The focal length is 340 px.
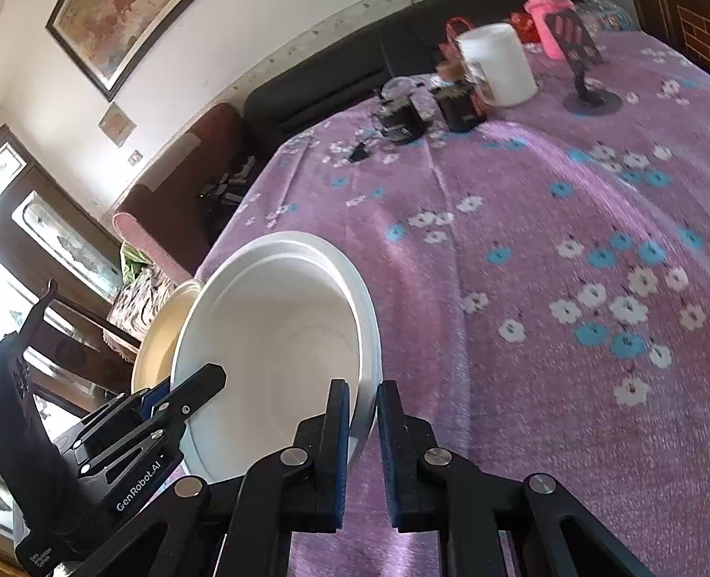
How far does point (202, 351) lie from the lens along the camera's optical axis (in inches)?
8.25

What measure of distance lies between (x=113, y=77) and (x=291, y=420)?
2619mm

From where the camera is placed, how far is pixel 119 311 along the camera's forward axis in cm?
218.8

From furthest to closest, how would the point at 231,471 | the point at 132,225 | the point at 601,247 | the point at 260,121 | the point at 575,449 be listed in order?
the point at 260,121 > the point at 132,225 > the point at 601,247 > the point at 231,471 > the point at 575,449

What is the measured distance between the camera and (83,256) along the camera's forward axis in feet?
8.26

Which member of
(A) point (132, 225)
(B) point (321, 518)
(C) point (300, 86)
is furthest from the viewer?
(C) point (300, 86)

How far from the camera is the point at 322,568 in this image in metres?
0.17

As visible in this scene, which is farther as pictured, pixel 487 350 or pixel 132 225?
pixel 132 225

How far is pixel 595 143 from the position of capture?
268 millimetres

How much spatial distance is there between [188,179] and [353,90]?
86.5 centimetres

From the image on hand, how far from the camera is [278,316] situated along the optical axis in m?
0.22

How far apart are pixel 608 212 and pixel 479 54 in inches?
10.94

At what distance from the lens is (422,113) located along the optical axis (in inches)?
19.22

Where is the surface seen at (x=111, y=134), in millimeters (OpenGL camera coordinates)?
(-1887, 1218, -1954)

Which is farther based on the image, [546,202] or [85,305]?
[85,305]

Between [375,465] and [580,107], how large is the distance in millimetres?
449

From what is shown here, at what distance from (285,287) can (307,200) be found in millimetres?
334

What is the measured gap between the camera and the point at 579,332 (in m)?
0.19

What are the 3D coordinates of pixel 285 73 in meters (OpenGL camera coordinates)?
(-0.358, 1.104, -1.477)

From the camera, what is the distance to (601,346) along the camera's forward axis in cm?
17.2

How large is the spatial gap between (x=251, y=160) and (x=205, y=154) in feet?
0.85

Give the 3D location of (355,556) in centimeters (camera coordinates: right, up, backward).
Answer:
(0.0, -17.0, -16.8)

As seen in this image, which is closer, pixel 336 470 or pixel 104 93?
pixel 336 470
